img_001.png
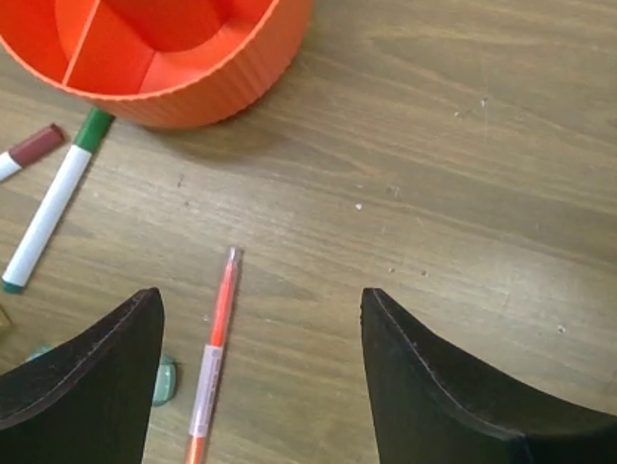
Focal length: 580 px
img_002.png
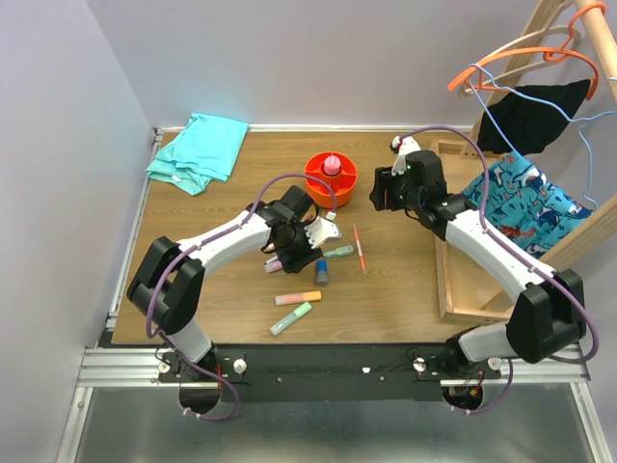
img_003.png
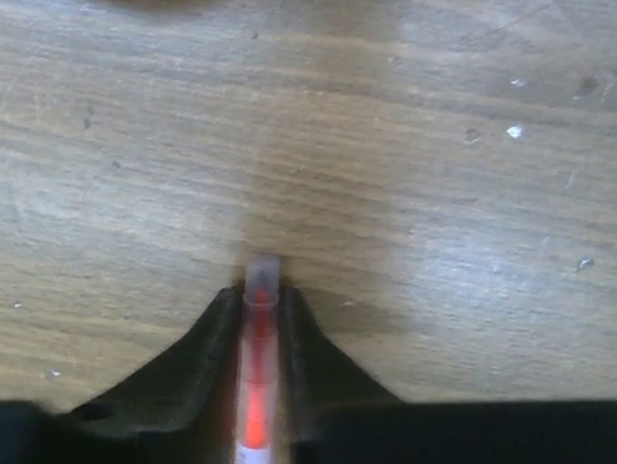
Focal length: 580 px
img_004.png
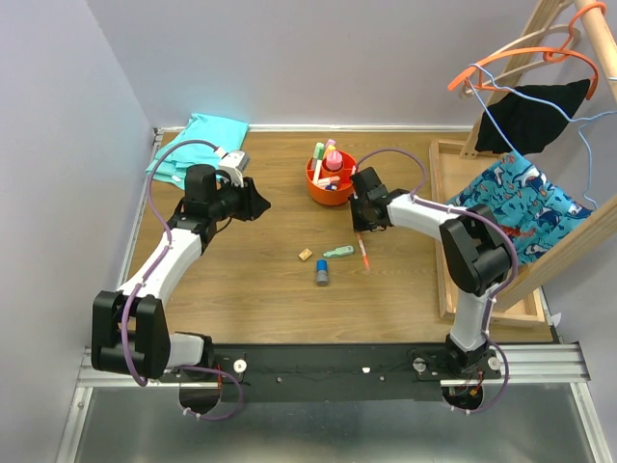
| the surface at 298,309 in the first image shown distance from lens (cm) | 31.5 |
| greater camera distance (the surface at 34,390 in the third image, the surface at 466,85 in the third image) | surface at 34,390 in the third image |
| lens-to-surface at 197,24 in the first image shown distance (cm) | 28.8 |
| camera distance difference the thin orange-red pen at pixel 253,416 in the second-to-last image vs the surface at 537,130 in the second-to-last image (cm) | 2.4 |
